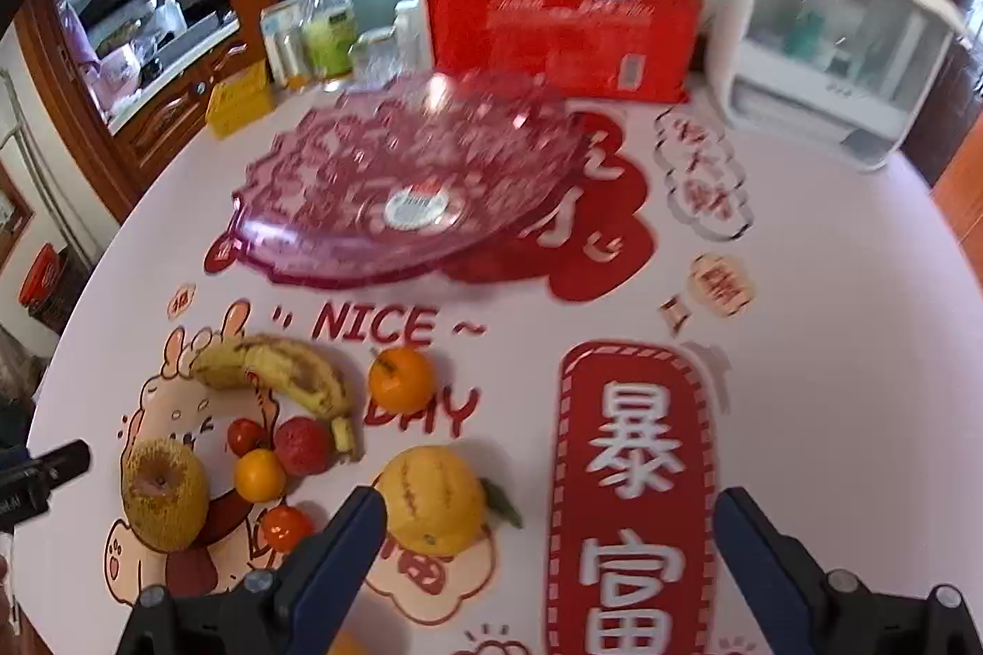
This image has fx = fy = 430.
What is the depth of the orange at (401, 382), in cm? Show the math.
Real size ≈ 3.6 cm
Edges: (401, 347), (401, 413)
Apparent size = 413 − 347 = 66 px
Distance from the camera = focal length × real size / apparent size = 430 × 3.6 / 66 = 23.5 cm
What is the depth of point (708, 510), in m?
0.219
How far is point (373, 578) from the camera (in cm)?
19.7
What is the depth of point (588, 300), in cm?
28.0
